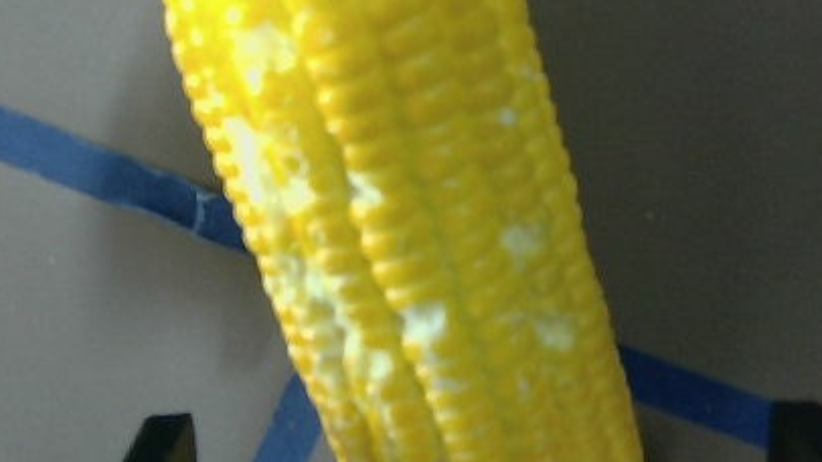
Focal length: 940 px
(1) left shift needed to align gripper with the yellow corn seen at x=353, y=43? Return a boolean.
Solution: true
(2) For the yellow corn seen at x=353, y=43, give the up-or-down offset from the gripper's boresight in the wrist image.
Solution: up 6.8 centimetres
